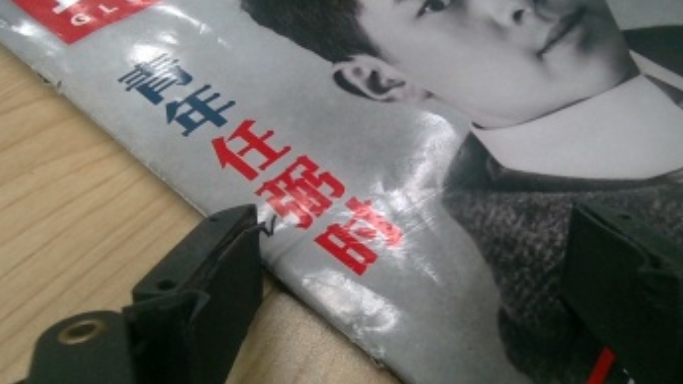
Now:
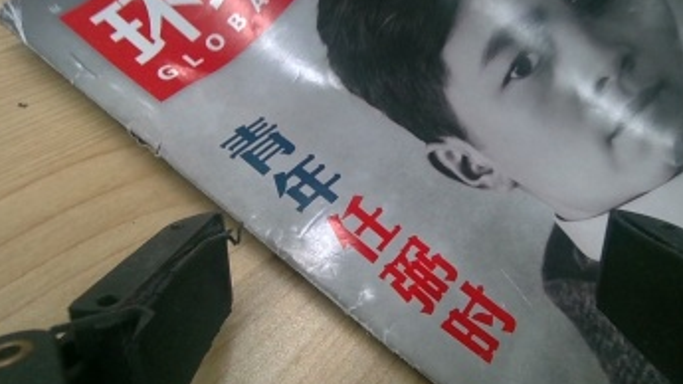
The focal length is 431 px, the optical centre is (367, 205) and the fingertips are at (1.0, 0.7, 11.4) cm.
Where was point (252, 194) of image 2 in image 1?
[141, 122]
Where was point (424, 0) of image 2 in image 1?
out of view
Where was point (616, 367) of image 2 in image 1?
[513, 280]
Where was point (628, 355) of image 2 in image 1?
[530, 268]
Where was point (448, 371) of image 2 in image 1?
[312, 281]
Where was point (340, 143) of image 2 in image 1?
[241, 73]
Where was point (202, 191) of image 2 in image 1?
[95, 121]
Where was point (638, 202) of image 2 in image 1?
[578, 108]
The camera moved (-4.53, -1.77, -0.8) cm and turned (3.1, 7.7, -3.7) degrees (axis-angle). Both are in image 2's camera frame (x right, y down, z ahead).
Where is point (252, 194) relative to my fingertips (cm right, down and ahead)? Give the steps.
Match in image 1: (141, 122)
Lens distortion: small
With the camera's turn undone = (141, 122) rotated by (-3.1, -7.7, 3.7) degrees = (70, 123)
Disparity in x = 70 - 252 = -182 px
Pixels from centre = 70 - 367 = -297 px
Depth = (focal length * move right - pixels from centre * move ahead) / disparity = (431 * (-4.53) - (-297) * (-0.8)) / (-182) = (-1952.43 - 237.6) / (-182) = -2190.03 / (-182) = 12.0 cm
Right of the camera = (x - centre x) * depth / focal length = (252 - 367) * 12.0 / 431 = -3.2 cm
Down from the camera = (y - centre y) * depth / focal length = (194 - 205) * 12.0 / 431 = -0.3 cm
From the fingertips = (right, down, depth) - fingertips = (-3.2, -0.3, 12.0) - (1.0, 0.7, 11.4) = (-4.2, -1.0, 0.6) cm
Between the fingers? maybe
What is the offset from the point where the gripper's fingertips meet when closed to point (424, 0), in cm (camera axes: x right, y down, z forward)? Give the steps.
Match in image 1: out of view, so can't triangulate
Depth ~ 16.3 cm
Right of the camera = (x - centre x) * depth / focal length = (424 - 367) * 16.3 / 431 = 2.2 cm
Down from the camera = (y - centre y) * depth / focal length = (0 - 205) * 16.3 / 431 = -7.8 cm
From the fingertips = (right, down, depth) - fingertips = (2.2, -7.8, 16.3) - (1.0, 0.7, 11.4) = (1.2, -8.5, 4.9) cm
Between the fingers? no
